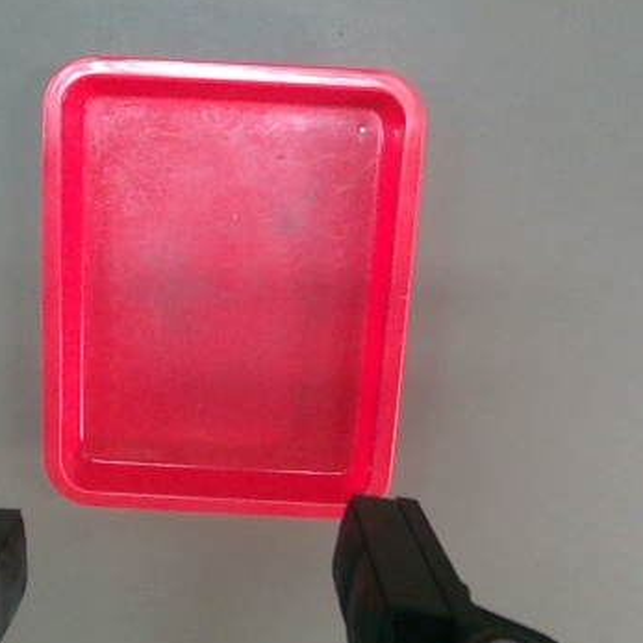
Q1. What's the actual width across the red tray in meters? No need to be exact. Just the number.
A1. 0.26

